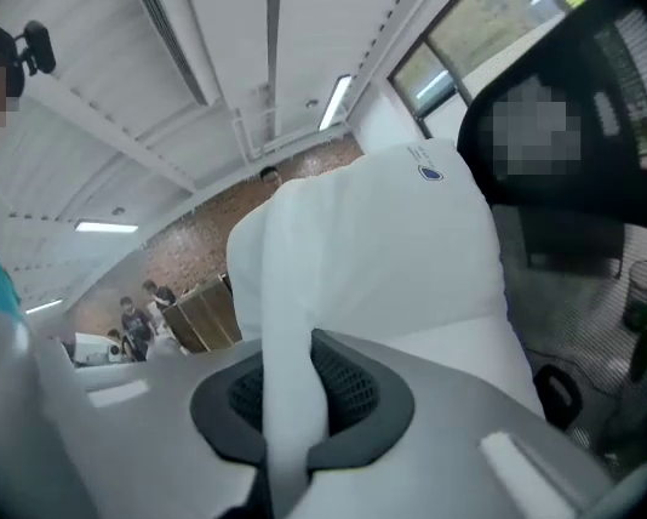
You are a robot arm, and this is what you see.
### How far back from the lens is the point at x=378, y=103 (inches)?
It's 96.0 inches away.

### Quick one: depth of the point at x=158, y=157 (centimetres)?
169.8 centimetres, roughly.

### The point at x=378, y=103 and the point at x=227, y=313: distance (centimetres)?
approx 404.5 centimetres

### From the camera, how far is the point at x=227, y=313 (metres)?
I'd say 2.229 metres.

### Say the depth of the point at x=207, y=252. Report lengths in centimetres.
It's about 304.6 centimetres away.

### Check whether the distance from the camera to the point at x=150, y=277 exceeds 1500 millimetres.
Yes.

